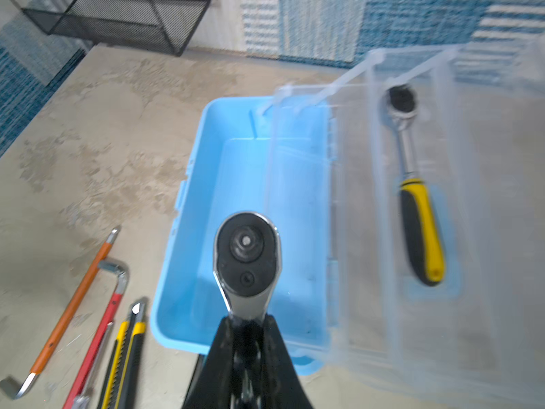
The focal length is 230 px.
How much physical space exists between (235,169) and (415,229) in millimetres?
234

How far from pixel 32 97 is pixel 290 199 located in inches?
25.27

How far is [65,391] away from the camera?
0.243 m

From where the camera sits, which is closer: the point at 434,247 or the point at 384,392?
the point at 434,247

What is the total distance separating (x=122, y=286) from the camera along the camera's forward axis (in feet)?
0.905

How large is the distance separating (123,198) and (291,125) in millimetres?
272

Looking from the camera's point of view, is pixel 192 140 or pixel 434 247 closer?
pixel 434 247

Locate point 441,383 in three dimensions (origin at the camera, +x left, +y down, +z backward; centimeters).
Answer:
(-15.2, 15.2, -23.1)

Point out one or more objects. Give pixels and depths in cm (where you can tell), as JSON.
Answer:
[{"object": "yellow-handled ratchet", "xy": [421, 230], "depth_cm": 16.0}, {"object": "chrome ratchet", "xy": [246, 255]}]

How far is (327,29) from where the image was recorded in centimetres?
37.8

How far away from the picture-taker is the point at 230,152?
0.343m

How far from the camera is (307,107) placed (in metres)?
0.280

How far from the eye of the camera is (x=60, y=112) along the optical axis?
1.401 ft

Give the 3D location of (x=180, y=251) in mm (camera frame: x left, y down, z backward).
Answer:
(99, 46, -236)

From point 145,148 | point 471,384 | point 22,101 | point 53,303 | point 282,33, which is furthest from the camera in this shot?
point 22,101

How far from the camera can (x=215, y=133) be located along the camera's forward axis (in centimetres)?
31.5

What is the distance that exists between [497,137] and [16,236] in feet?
2.303

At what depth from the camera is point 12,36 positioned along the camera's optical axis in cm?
41.6
